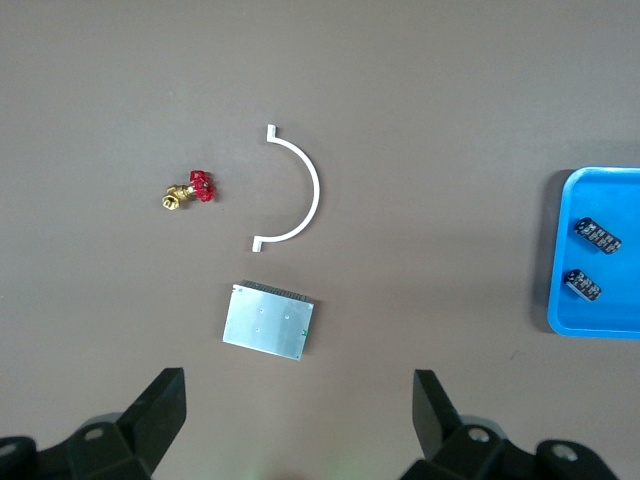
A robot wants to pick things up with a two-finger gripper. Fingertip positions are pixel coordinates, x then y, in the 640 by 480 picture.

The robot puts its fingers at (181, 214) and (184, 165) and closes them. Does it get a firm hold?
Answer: No

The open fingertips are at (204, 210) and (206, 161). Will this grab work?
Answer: Yes

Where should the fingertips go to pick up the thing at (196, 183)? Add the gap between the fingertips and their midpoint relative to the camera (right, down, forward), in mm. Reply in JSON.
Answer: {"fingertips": [[184, 177], [225, 196]], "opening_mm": 71, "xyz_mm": [-186, -91, 611]}

